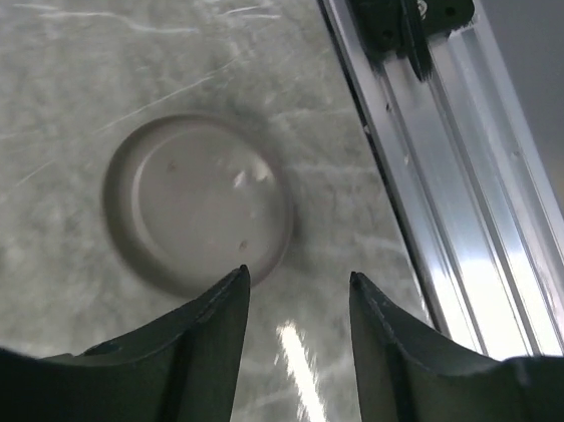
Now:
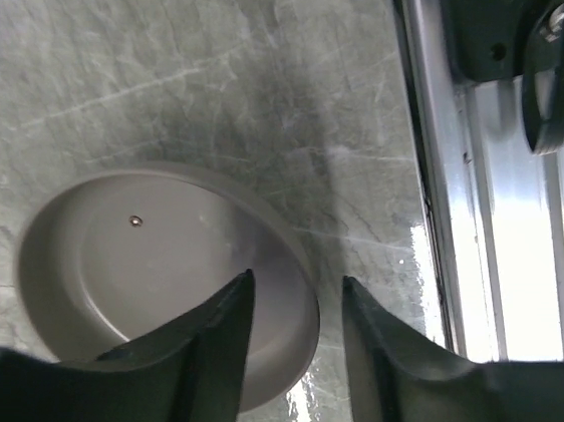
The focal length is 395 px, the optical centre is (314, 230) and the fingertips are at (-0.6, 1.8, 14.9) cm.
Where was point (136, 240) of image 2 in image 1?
[173, 184]
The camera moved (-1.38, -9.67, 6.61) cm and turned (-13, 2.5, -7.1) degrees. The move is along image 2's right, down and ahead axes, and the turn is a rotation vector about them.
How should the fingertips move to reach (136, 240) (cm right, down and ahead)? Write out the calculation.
In image 1: (173, 184)
Lens distortion: small
Without the rotation = (173, 184) rotated by (13, -2.5, 7.1) degrees = (157, 67)
Parallax in y = 67 − 240 = -173 px
Pixels from centre = 67 − 230 = -163 px
Depth = (focal length × move down − pixels from centre × move ahead) ÷ parallax = (395 × (-9.67) − (-163) × 6.61) ÷ (-173) = (-3819.65 − (-1077.43)) ÷ (-173) = -2742.22 ÷ (-173) = 15.9 cm
Right of the camera = (x − centre x) × depth ÷ focal length = (136 − 314) × 15.9 ÷ 395 = -7.2 cm
Down from the camera = (y − centre y) × depth ÷ focal length = (240 − 230) × 15.9 ÷ 395 = 0.4 cm
From the fingertips = (right, down, depth) − fingertips = (-7.2, 0.4, 15.9) − (-0.6, 1.8, 14.9) = (-6.6, -1.4, 1.0) cm
Between the fingers? no
